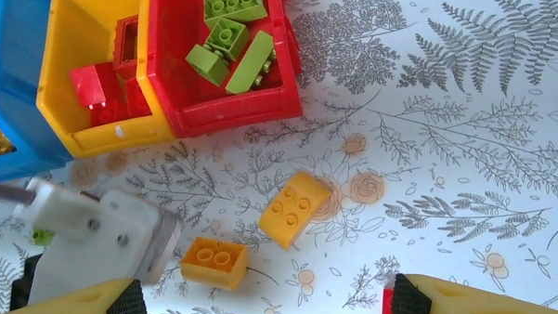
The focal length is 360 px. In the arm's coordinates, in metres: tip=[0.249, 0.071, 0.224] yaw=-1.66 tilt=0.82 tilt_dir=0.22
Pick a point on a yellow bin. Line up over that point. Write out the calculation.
Yellow bin: at (88, 4)
Spot straight below the gripper: (351, 282)
Error right in the picture ≈ -0.247 m
Error up in the picture ≈ 0.290 m
Picture right, in the arm's axes = (cos(yaw), sin(yaw)) = (cos(-1.66), sin(-1.66)) = (-0.089, -0.996)
Picture up, in the arm's axes = (-sin(yaw), cos(yaw)) = (0.996, -0.089)
Move = error right × picture right + error up × picture up = -0.247 × (-0.089, -0.996) + 0.290 × (0.996, -0.089) = (0.311, 0.220) m
New position = tip + move = (0.249, 0.071) + (0.311, 0.220) = (0.560, 0.291) m
Distance to move = √(0.311² + 0.220²) = 0.381 m
Lined up already (within 0.02 m)? 0.381 ≥ 0.02, so no
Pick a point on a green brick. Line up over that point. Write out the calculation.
Green brick: at (239, 4)
Spot straight below the gripper: (351, 282)
Error right in the picture ≈ -0.083 m
Error up in the picture ≈ 0.267 m
Picture right, in the arm's axes = (cos(yaw), sin(yaw)) = (cos(-1.66), sin(-1.66)) = (-0.089, -0.996)
Picture up, in the arm's axes = (-sin(yaw), cos(yaw)) = (0.996, -0.089)
Move = error right × picture right + error up × picture up = -0.083 × (-0.089, -0.996) + 0.267 × (0.996, -0.089) = (0.273, 0.059) m
New position = tip + move = (0.249, 0.071) + (0.273, 0.059) = (0.522, 0.130) m
Distance to move = √(0.273² + 0.059²) = 0.279 m
Lined up already (within 0.02 m)? 0.279 ≥ 0.02, so no
